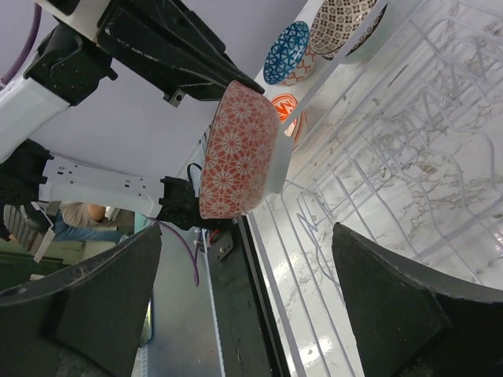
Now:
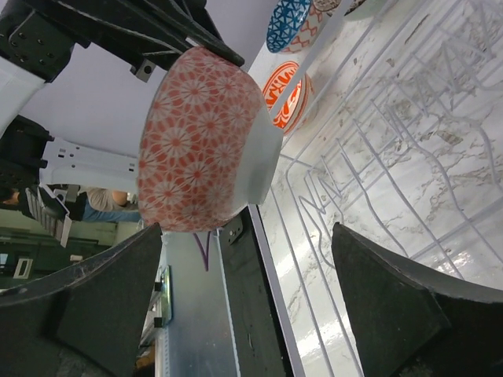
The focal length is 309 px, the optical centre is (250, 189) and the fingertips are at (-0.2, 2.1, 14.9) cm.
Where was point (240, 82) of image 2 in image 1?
[268, 104]
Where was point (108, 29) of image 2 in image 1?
[161, 67]
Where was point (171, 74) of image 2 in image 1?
[225, 97]
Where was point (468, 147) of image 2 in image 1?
[441, 176]
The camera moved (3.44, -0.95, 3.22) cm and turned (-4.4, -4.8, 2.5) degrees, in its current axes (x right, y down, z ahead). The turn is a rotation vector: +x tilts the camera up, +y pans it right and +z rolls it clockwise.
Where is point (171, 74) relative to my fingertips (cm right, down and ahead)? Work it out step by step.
Match in image 1: (225, 97)
Lens distortion: small
Corrected for the turn = (225, 97) rotated by (4.4, 4.8, -2.5) degrees = (246, 72)
Shift in x = 246 - 171 = 75 px
Pixels from centre = 246 - 250 = -4 px
Depth = (focal length * move right - pixels from centre * move ahead) / shift = (309 * 3.44 - (-4) * 3.22) / 75 = (1062.96 - (-12.88)) / 75 = 1075.84 / 75 = 14.3 cm
Right of the camera = (x - centre x) * depth / focal length = (171 - 250) * 14.3 / 309 = -3.7 cm
Down from the camera = (y - centre y) * depth / focal length = (74 - 189) * 14.3 / 309 = -5.3 cm
From the fingertips = (right, down, depth) - fingertips = (-3.7, -5.3, 14.3) - (-0.2, 2.1, 14.9) = (-3.5, -7.4, -0.6) cm
Between the fingers? no
